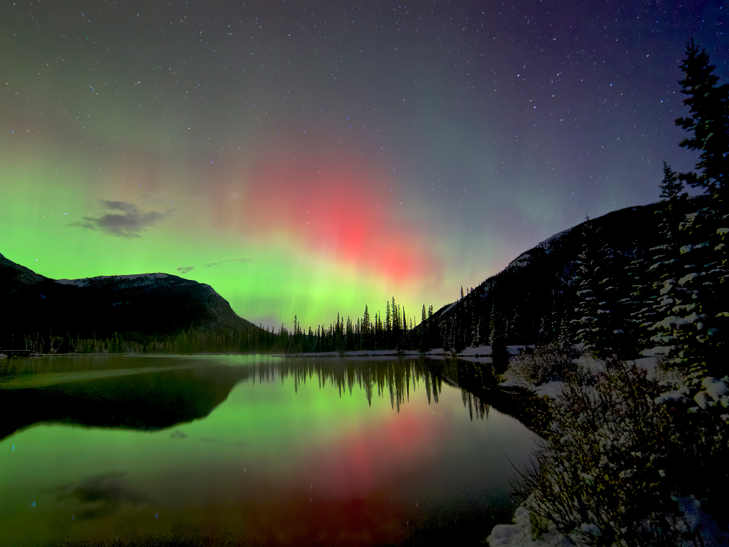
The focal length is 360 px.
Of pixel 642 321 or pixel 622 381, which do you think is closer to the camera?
pixel 622 381

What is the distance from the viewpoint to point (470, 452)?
1823 centimetres

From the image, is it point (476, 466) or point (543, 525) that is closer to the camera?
point (543, 525)

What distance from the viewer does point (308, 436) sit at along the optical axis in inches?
899

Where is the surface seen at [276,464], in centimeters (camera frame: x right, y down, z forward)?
(-438, 928, 1738)

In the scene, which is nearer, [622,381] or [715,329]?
[622,381]

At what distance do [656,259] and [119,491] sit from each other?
1443 inches

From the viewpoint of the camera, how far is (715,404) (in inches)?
449

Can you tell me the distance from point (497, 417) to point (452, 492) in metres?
13.5

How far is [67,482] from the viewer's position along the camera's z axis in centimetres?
1429

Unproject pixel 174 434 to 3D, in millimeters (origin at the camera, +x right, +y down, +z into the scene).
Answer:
(-12118, 10213, 21918)

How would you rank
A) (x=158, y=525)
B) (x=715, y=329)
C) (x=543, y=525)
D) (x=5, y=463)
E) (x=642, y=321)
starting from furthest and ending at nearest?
(x=642, y=321) > (x=5, y=463) > (x=715, y=329) > (x=158, y=525) > (x=543, y=525)

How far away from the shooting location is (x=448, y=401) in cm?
3277

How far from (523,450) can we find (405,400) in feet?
56.2

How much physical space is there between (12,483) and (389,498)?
15572 millimetres

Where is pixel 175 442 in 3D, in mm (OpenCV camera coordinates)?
(-11128, 9895, 20295)

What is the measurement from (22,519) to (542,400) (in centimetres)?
2571

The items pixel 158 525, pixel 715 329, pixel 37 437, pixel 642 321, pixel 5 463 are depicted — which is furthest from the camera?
pixel 642 321

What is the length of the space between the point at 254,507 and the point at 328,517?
2.74 m

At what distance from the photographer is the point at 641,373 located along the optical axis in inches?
459

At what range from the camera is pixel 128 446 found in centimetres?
1948

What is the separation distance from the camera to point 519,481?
48.3 feet

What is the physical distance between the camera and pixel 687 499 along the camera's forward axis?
804cm
